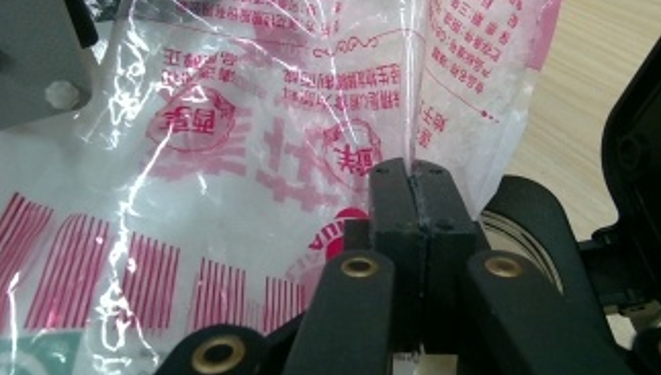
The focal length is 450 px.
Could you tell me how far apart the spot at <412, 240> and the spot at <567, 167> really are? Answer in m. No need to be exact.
The spot at <412, 240> and the spot at <567, 167> sit about 0.19 metres from each other.
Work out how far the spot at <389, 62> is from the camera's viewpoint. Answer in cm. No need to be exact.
The depth of the spot at <389, 62> is 13 centimetres.
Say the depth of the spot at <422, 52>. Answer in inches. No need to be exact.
The distance between the lens and the spot at <422, 52> is 5 inches.
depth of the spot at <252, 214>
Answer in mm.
In this image, the depth of the spot at <252, 214> is roughly 134 millimetres.
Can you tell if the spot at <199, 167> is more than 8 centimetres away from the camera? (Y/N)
Y.
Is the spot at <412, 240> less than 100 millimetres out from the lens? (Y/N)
Y.
